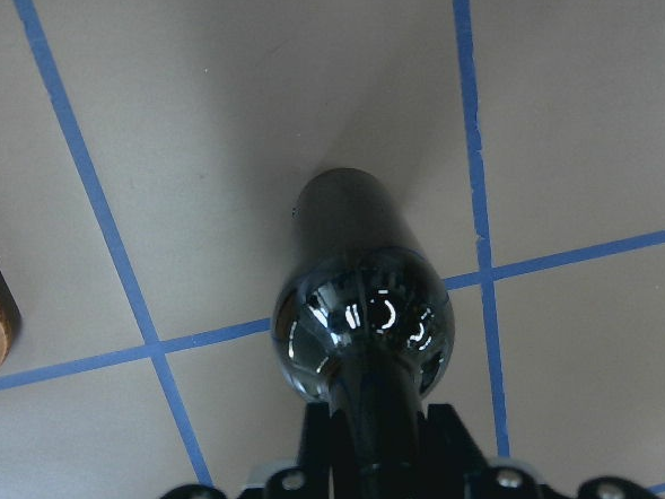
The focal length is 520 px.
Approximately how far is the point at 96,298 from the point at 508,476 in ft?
1.026

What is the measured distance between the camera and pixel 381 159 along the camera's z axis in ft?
1.102

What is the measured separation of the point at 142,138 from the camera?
320 mm

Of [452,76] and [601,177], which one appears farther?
[601,177]

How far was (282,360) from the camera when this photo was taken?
0.198m

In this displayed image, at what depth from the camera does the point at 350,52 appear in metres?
0.311

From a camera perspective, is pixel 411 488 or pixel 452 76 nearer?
pixel 411 488

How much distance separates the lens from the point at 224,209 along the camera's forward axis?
1.116 feet

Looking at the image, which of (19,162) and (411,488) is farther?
(19,162)

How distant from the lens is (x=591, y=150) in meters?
0.344

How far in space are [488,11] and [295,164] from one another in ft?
0.480

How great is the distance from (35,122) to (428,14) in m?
0.241

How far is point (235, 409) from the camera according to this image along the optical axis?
0.398 m

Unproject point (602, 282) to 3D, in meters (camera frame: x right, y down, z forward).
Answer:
(0.198, 0.024, 0.381)

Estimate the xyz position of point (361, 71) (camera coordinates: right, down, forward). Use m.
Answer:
(0.018, -0.107, 0.315)

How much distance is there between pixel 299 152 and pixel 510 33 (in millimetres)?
146

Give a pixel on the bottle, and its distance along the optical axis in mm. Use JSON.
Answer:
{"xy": [359, 316], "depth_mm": 183}

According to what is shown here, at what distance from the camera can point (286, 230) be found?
0.348 meters
